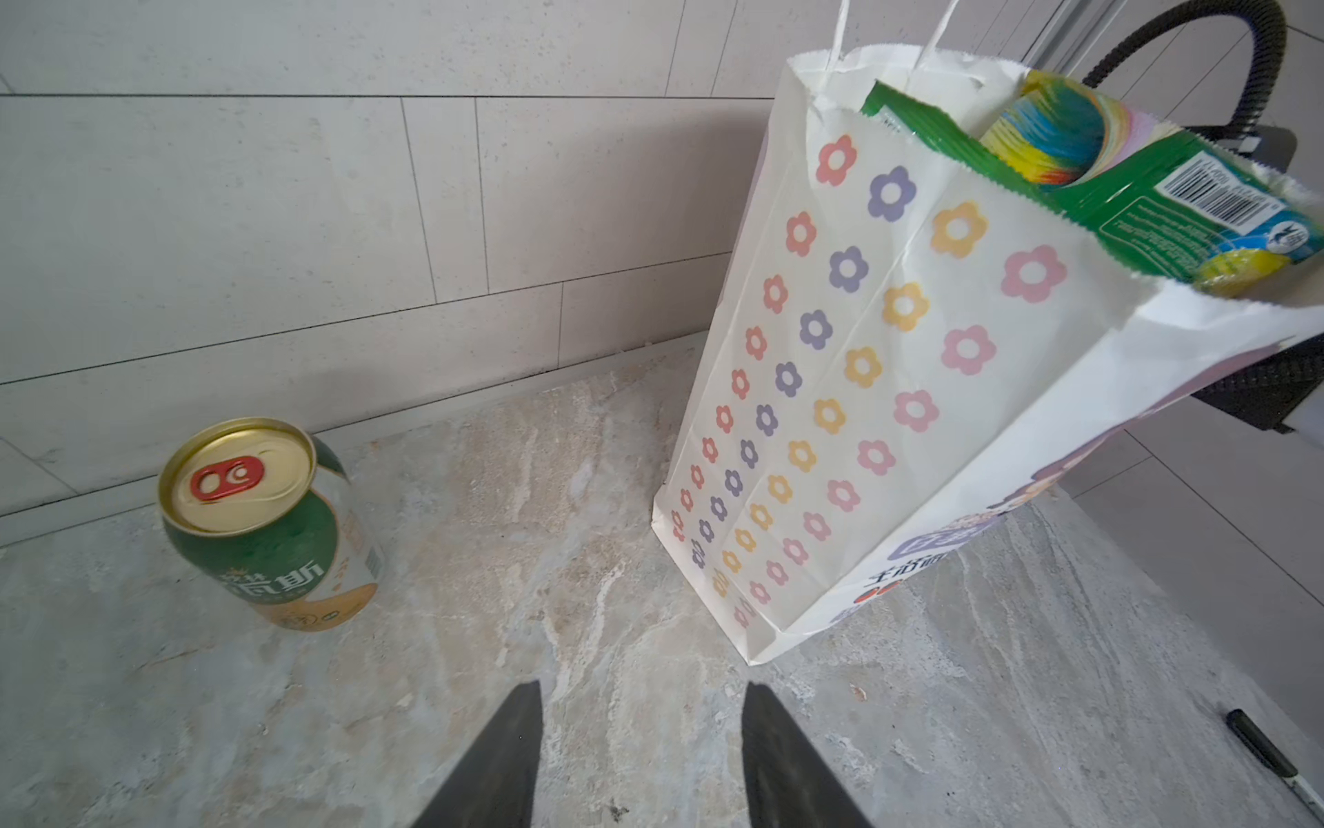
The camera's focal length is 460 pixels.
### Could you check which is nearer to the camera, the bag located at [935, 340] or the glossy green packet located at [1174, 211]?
bag

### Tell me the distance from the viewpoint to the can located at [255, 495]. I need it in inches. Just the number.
7.7

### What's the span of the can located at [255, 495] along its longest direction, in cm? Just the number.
11.7

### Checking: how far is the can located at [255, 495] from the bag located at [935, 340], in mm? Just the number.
260

